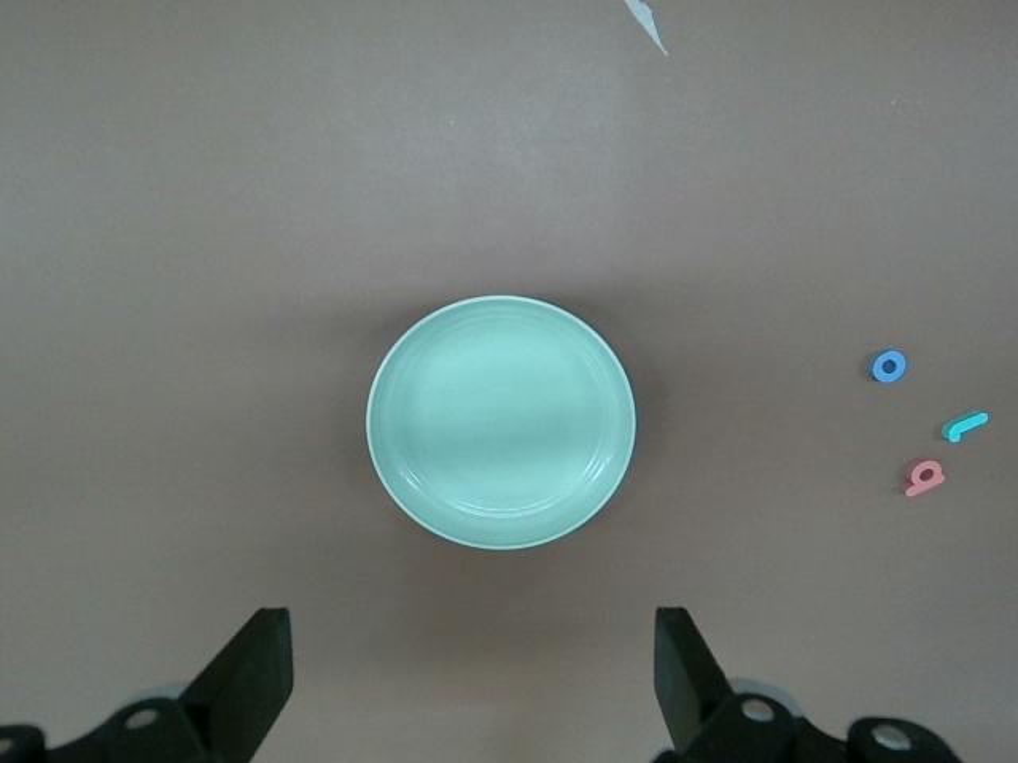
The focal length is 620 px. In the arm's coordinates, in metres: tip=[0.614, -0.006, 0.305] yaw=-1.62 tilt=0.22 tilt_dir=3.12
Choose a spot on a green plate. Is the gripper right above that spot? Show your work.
Green plate: at (501, 423)
Spot straight below the gripper: (496, 348)
Gap right in the picture ≈ 0.003 m
Gap up in the picture ≈ -0.060 m
Picture right, in the arm's axes = (cos(yaw), sin(yaw)) = (cos(-1.62), sin(-1.62)) = (-0.049, -0.999)
Picture up, in the arm's axes = (-sin(yaw), cos(yaw)) = (0.999, -0.049)
Move = gap right × picture right + gap up × picture up = 0.003 × (-0.049, -0.999) + (-0.060) × (0.999, -0.049) = (-0.060, 0.000) m
Target = tip + move = (0.614, -0.006) + (-0.060, 0.000) = (0.554, -0.006) m
Distance to move = √((-0.060)² + 0.000²) = 0.060 m
Lined up (within 0.02 m)? 0.060 ≥ 0.02, so no
